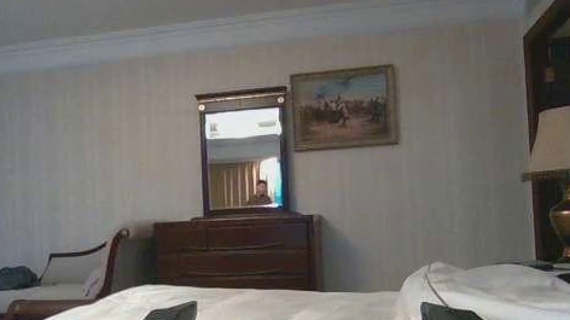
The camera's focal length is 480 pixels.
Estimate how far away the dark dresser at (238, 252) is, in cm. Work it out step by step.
Actual size ≈ 116.0 cm
Opposite edges: (156, 252), (320, 252)
Size in pixels = 320 − 156 = 164 px
Depth = focal length × actual size ÷ size in pixels = 480 × 116.0 ÷ 164 = 339.5 cm
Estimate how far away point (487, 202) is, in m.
3.43
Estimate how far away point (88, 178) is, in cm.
400.0
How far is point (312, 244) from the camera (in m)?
3.17
